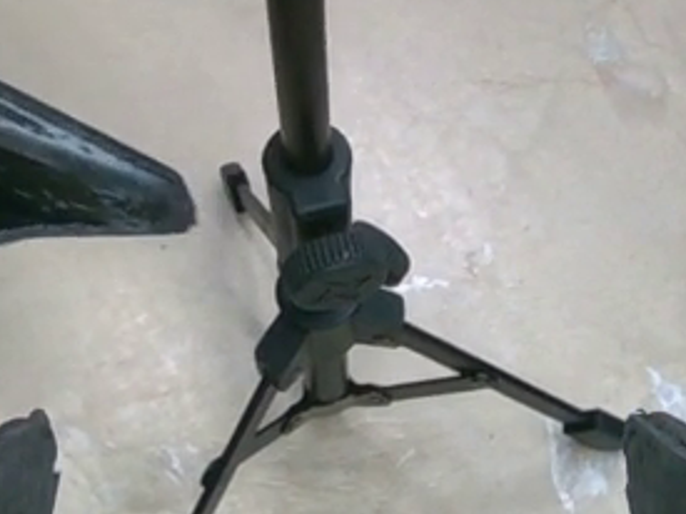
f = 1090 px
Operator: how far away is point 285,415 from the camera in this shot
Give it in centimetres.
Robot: Its depth is about 36.5 cm.
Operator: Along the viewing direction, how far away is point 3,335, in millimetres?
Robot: It's about 389 mm away.
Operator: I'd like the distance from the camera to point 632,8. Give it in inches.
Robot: Depth: 17.7 in.
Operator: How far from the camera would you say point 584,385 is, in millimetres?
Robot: 376 mm.
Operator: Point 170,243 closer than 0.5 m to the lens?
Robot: Yes.
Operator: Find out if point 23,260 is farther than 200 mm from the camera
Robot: Yes.
